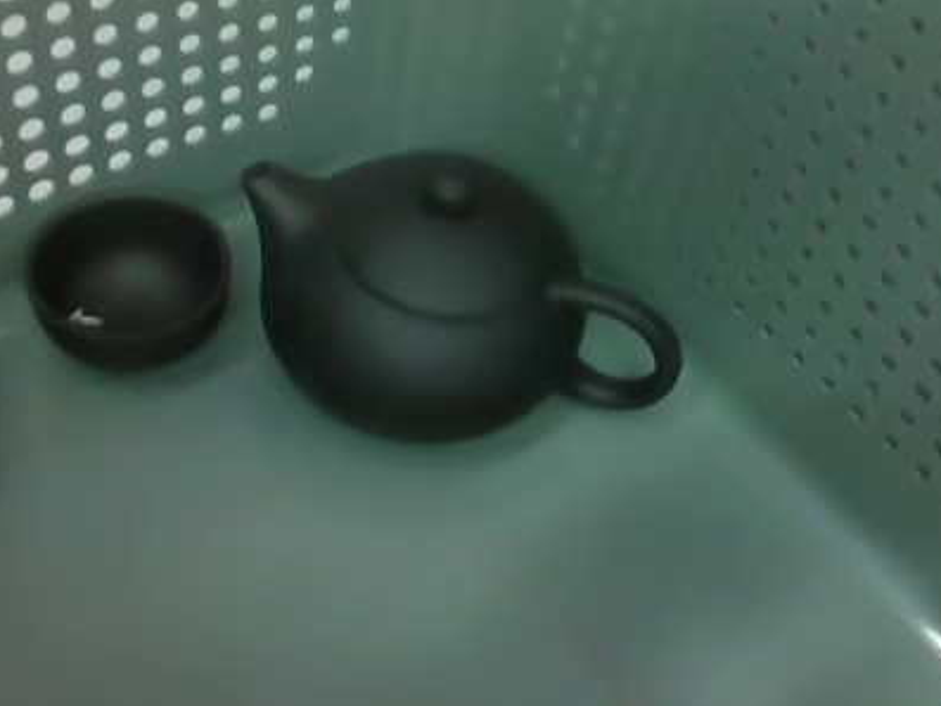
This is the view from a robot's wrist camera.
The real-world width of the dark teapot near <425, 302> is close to 83 millimetres.
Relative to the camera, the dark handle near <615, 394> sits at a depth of 366 millimetres.
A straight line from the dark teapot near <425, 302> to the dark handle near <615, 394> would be 64 millimetres long.
